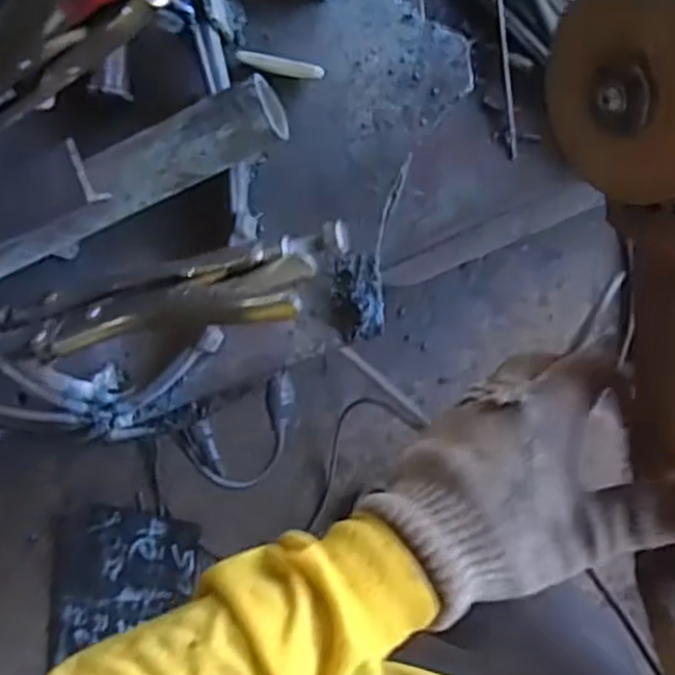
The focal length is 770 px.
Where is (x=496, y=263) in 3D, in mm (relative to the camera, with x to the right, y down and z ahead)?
(248, -113, 1210)

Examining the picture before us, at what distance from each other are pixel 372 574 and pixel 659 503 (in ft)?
0.402

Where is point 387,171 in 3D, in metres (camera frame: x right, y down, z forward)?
(0.025, -0.082, 0.392)

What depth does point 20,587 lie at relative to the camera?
1.376 m

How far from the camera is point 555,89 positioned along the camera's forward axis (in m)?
0.316

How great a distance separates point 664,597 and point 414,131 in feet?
0.900

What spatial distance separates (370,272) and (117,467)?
3.432 feet

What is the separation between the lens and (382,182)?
0.392m

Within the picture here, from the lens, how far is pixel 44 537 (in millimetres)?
1367

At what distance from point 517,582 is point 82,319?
0.699 ft

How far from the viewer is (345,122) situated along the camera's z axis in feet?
1.312

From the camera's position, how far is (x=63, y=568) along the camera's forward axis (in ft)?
4.494

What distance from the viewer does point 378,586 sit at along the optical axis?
31.2 cm

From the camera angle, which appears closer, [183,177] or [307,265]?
[307,265]

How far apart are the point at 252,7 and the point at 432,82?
0.343 ft

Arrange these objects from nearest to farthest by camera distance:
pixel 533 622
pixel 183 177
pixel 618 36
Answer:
pixel 618 36, pixel 183 177, pixel 533 622

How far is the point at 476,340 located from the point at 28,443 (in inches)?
30.68

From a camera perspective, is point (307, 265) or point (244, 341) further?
point (244, 341)

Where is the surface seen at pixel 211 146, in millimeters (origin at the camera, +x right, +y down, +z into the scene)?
(-59, -88, 368)

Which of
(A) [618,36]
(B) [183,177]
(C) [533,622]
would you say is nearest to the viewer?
(A) [618,36]

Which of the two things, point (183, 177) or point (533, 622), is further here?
point (533, 622)

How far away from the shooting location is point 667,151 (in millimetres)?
277

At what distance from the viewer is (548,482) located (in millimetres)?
332
